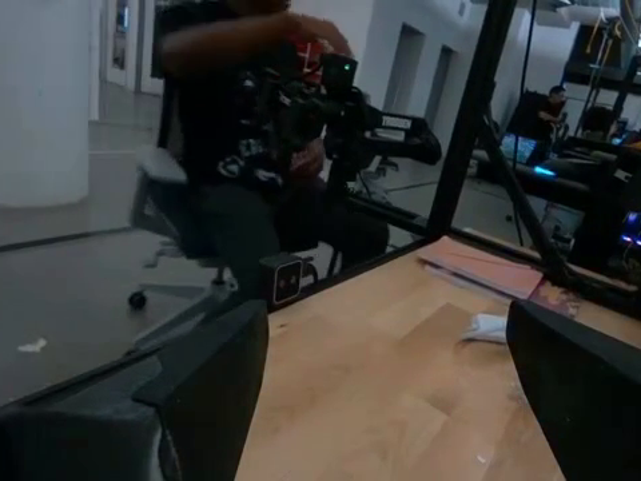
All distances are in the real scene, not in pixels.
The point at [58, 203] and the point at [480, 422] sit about 92.1 inches from each other.
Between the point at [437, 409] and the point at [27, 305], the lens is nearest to the point at [437, 409].
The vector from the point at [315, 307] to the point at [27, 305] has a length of 58.5 inches.
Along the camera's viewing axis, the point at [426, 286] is 23.0 inches out.
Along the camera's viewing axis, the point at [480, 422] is 13.9 inches out.
